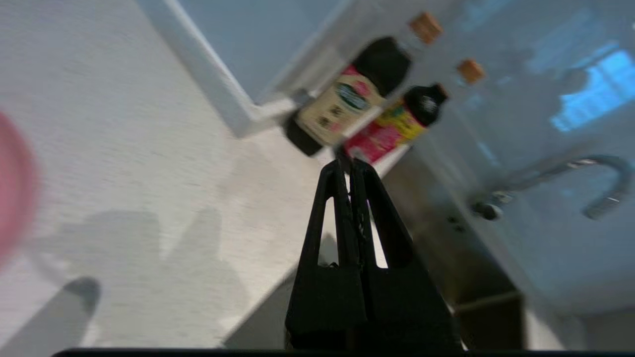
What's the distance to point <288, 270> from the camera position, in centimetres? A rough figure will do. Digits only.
36

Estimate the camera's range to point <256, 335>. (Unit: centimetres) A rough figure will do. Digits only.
30

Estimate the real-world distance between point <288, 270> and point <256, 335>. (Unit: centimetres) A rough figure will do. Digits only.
8

